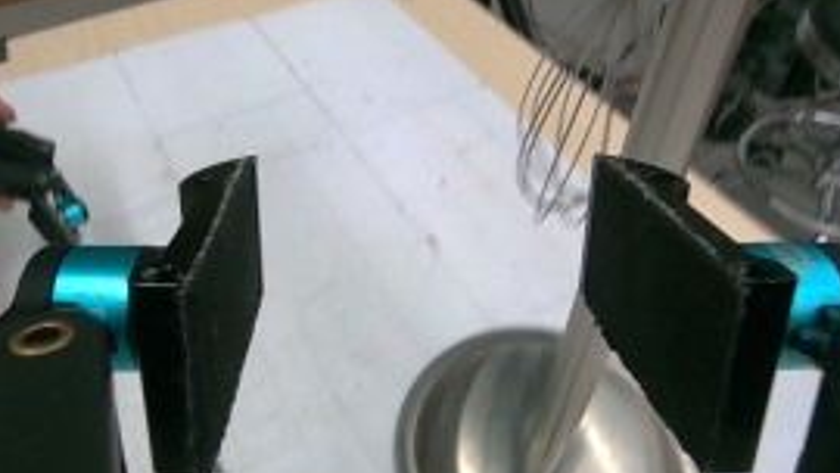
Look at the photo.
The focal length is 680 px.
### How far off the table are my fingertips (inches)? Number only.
9.9

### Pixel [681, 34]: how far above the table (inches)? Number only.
9.6

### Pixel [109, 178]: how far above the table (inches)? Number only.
0.0

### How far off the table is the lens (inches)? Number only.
13.1

